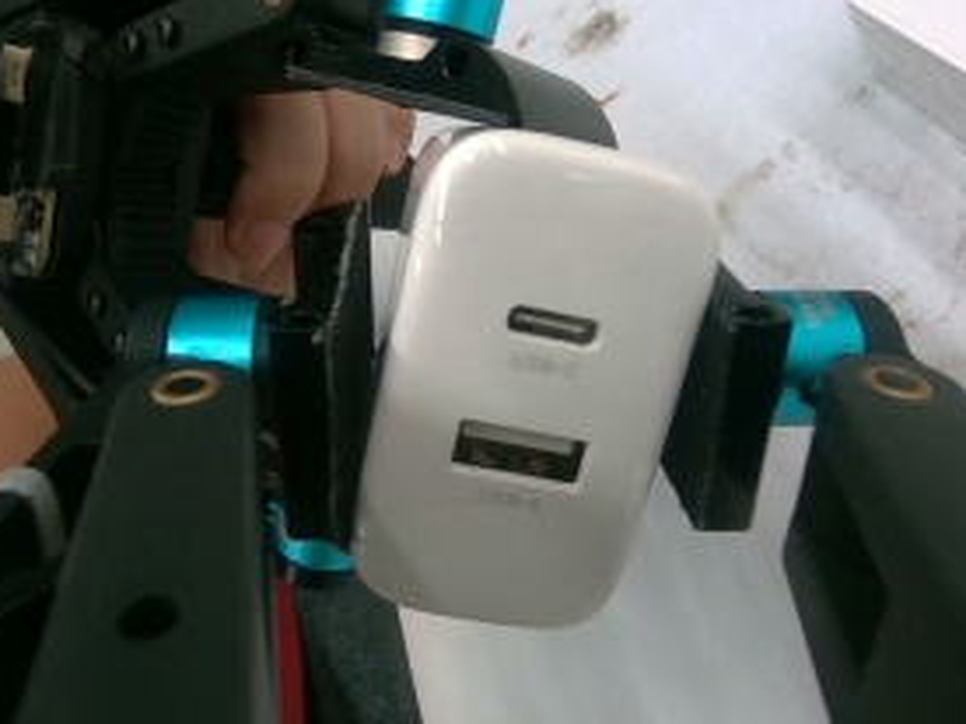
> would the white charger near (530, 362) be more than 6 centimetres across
No
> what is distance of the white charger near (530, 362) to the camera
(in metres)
0.091 metres
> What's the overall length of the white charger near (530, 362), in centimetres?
6.1 centimetres
